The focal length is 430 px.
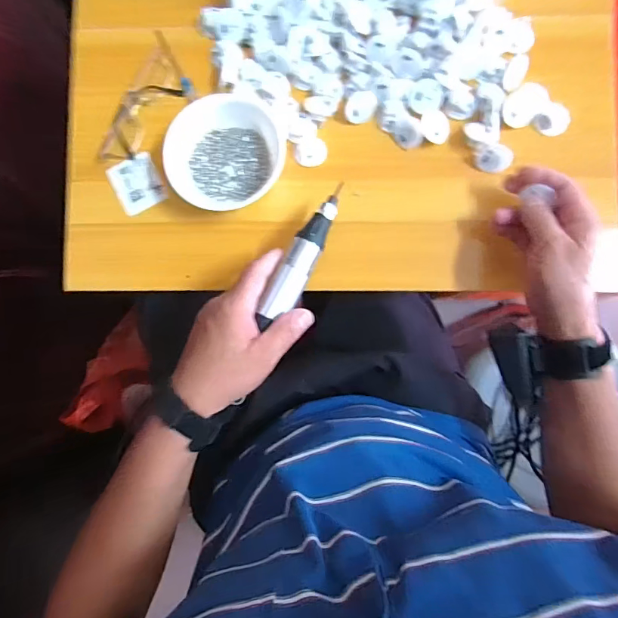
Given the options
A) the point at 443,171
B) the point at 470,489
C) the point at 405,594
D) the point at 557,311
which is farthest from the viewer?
the point at 443,171

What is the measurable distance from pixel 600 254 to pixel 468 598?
38.9cm

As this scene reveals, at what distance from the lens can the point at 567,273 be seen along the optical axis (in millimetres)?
369

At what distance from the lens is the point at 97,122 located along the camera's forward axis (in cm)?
47.7

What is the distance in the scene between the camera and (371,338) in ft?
1.784

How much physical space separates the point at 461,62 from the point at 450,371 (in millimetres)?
346

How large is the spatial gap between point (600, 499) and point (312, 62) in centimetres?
50.7

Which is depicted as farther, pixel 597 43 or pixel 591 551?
pixel 597 43

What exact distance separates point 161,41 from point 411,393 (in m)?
0.496

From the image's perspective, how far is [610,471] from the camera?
0.372 m

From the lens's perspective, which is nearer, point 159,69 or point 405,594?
point 405,594

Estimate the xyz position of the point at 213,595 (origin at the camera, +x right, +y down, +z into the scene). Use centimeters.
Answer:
(-5.9, 17.6, 26.2)

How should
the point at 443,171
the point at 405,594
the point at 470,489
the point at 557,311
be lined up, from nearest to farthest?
1. the point at 405,594
2. the point at 470,489
3. the point at 557,311
4. the point at 443,171

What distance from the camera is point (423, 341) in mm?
514

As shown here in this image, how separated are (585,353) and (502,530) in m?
0.187

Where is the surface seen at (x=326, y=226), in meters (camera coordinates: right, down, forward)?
(0.017, -0.079, 0.406)

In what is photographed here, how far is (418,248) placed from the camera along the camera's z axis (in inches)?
18.12

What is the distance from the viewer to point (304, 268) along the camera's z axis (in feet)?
1.313

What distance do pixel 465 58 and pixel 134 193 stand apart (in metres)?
0.386

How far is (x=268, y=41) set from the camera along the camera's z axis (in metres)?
0.466

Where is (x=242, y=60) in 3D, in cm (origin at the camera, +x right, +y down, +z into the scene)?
(-7.3, -27.0, 46.4)

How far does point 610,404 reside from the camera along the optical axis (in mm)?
370

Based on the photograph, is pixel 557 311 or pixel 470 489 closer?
pixel 470 489
